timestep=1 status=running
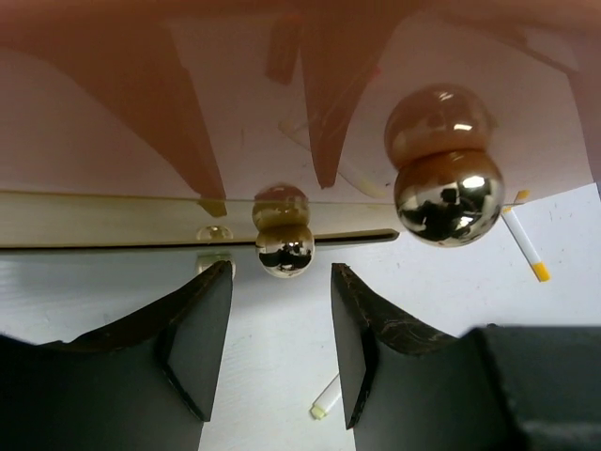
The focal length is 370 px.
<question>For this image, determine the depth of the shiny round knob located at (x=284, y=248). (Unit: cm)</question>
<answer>13.6 centimeters.</answer>
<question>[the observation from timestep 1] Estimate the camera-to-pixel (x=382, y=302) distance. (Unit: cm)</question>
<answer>10.0 centimeters.</answer>
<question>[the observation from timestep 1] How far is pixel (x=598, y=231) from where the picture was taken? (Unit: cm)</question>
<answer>61.3 centimeters.</answer>
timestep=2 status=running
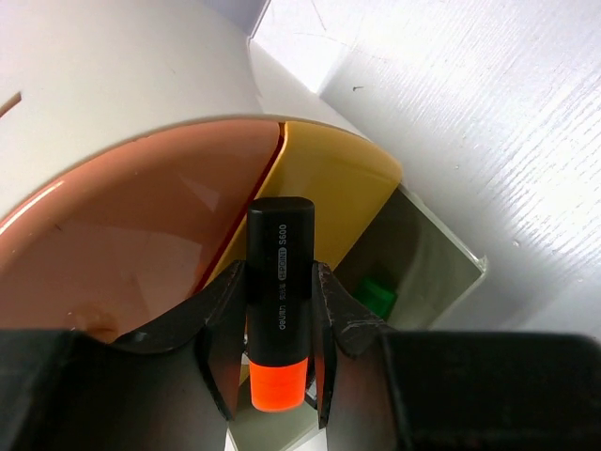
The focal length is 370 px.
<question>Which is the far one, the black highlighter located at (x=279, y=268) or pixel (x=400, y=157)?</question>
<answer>Pixel (x=400, y=157).</answer>
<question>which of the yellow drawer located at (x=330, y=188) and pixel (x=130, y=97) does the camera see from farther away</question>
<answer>The yellow drawer located at (x=330, y=188).</answer>
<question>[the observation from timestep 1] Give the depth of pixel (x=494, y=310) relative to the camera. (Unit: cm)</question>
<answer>43.0 centimeters.</answer>
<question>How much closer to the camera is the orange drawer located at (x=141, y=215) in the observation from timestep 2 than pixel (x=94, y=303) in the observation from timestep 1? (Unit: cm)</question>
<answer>11.1 centimeters.</answer>
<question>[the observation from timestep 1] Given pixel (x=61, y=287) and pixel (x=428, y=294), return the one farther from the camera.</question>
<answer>Pixel (x=428, y=294).</answer>
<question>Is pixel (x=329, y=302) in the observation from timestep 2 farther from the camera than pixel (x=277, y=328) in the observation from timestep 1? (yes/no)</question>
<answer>No.</answer>
